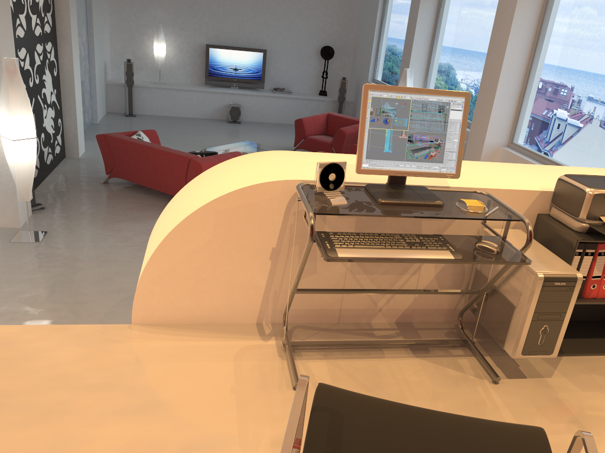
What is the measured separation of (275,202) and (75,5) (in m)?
6.93

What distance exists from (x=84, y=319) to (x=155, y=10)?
9.16m

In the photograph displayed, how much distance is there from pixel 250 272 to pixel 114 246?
3.43m

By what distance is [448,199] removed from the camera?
227 cm

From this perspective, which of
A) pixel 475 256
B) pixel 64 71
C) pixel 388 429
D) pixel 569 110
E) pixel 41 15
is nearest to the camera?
pixel 388 429

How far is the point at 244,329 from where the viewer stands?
2489 mm

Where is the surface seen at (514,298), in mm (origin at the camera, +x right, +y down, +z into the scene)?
(903, 305, 2229)

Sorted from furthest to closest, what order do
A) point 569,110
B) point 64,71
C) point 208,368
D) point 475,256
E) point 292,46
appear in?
point 292,46 → point 64,71 → point 569,110 → point 208,368 → point 475,256

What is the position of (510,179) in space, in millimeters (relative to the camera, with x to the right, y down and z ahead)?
(1054, -238, 2651)

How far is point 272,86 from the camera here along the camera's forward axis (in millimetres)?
12409

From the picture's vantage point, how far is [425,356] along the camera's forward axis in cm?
243

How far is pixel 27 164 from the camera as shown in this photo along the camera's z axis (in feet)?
16.6

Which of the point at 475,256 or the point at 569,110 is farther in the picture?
the point at 569,110

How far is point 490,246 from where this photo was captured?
203 cm

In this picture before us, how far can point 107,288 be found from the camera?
15.2ft

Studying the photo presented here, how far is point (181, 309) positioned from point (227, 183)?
0.63 meters

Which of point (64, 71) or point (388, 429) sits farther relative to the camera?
point (64, 71)

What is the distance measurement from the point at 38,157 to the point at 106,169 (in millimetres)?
831

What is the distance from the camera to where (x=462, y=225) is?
99.2 inches

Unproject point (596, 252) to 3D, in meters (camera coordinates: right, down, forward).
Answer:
(1.33, 0.12, 2.37)

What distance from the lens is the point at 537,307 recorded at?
2128 millimetres

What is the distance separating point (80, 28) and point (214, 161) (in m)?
4.89
